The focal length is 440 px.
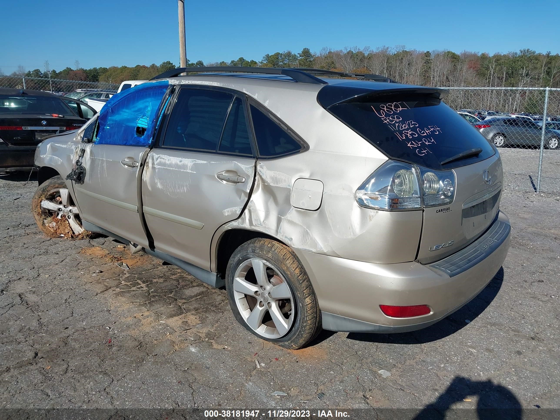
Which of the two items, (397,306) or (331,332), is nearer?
(397,306)

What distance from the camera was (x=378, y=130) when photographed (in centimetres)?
251

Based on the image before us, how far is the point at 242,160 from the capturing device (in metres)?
2.90

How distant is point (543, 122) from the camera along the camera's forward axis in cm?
762

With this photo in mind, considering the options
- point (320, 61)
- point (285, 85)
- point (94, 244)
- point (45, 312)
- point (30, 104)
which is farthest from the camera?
point (320, 61)

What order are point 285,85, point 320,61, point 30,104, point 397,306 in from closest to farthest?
point 397,306, point 285,85, point 30,104, point 320,61

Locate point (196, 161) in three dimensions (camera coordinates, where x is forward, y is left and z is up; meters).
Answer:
(3.14, 0.59, 0.34)

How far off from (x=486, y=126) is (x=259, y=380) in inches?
676

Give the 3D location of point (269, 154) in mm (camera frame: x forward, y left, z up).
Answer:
(2785, 65, 350)

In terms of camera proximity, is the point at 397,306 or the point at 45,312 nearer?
the point at 397,306

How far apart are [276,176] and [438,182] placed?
934 millimetres

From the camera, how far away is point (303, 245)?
2559 millimetres

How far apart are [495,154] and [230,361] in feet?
7.85

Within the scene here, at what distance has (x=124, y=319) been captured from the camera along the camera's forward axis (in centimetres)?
331

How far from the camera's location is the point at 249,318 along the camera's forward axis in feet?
10.00

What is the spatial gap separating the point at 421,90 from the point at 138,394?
8.39ft

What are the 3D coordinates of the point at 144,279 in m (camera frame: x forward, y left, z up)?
(4.06, 1.25, -0.64)

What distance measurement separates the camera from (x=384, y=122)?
2.58m

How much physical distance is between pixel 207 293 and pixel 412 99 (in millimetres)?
2264

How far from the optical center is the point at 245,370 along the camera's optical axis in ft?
8.99

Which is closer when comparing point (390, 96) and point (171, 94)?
point (390, 96)

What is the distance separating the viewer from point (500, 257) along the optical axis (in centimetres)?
304

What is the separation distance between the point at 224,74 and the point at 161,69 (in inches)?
2669
